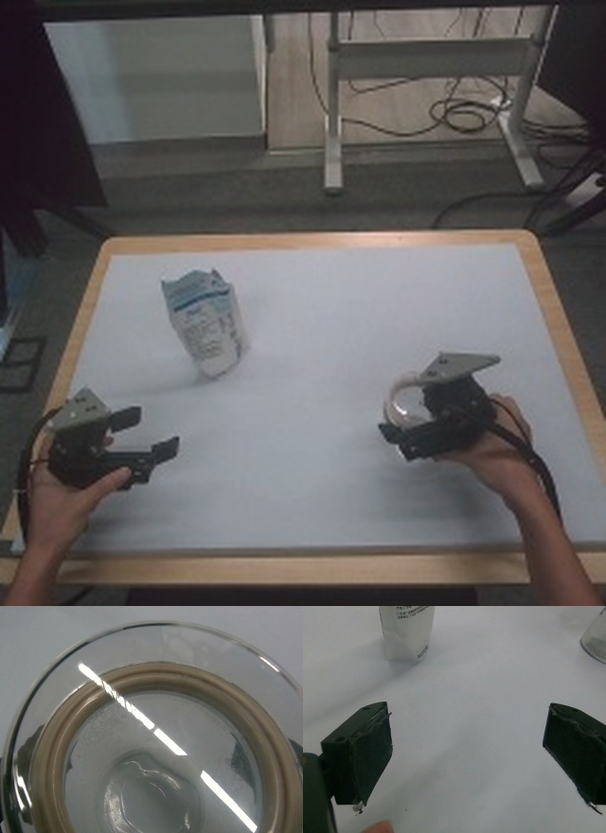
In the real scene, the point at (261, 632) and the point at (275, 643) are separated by 2 centimetres, point to point.
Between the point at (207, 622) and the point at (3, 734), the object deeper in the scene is the point at (207, 622).
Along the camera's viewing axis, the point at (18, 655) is 20 centimetres out.
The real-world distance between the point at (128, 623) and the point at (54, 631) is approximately 8 centimetres.
